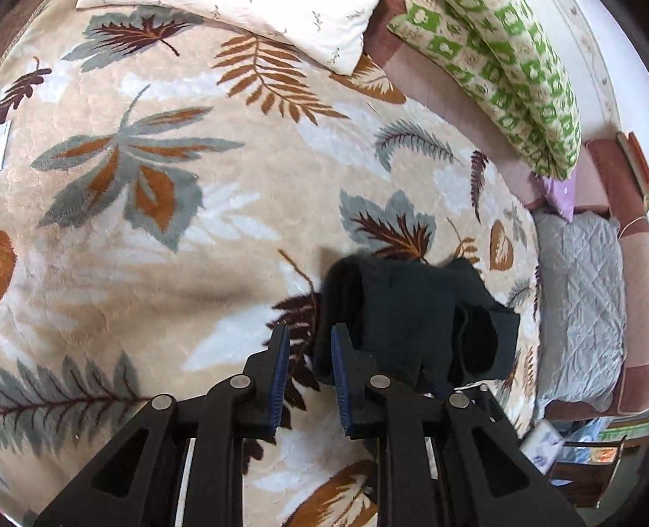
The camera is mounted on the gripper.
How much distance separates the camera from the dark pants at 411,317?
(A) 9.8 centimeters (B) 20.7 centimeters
B
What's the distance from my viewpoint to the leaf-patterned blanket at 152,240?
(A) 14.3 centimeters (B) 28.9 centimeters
A
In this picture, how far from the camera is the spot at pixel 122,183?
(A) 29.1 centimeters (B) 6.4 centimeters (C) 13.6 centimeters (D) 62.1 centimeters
C
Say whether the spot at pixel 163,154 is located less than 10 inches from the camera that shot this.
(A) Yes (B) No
A
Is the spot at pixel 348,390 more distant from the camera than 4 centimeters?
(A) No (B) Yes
B
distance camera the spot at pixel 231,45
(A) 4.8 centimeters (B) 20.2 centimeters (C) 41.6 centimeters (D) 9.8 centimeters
B
